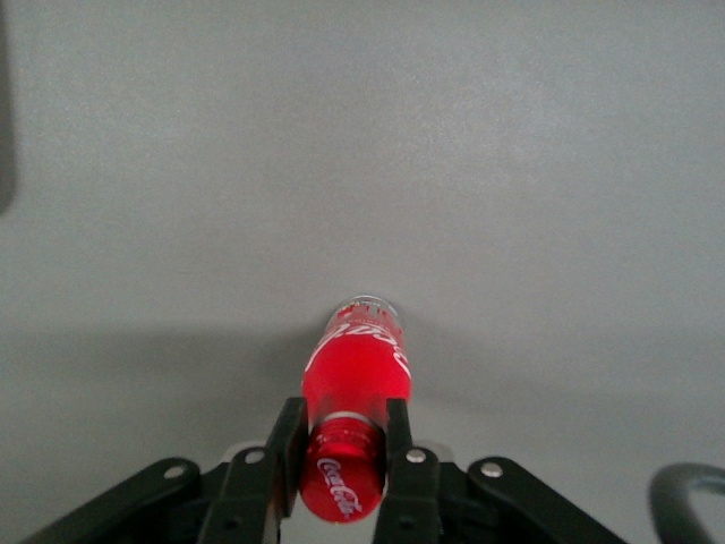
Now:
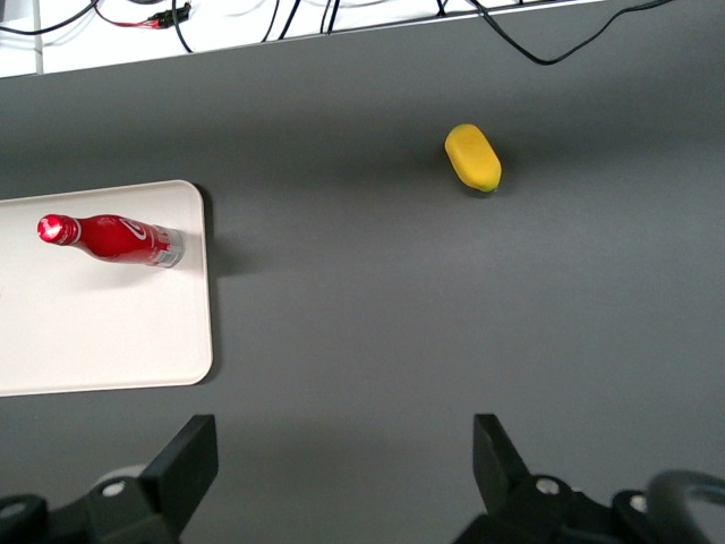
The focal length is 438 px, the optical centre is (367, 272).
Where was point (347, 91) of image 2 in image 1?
out of view
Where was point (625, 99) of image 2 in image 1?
out of view
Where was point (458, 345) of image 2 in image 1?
[455, 197]
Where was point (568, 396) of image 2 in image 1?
[619, 300]
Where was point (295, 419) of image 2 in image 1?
[152, 302]
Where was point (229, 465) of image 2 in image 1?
[27, 371]
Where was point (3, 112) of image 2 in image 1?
out of view
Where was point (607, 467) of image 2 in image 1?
[656, 414]
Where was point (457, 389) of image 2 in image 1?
[442, 273]
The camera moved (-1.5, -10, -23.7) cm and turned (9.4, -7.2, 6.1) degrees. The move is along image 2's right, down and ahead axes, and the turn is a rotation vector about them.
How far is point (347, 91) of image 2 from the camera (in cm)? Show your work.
Match in image 1: out of view, so can't triangulate
Estimated depth ≈ 56.7 cm
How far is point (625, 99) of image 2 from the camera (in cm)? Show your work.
Match in image 1: out of view, so can't triangulate
Estimated depth ≈ 53.4 cm
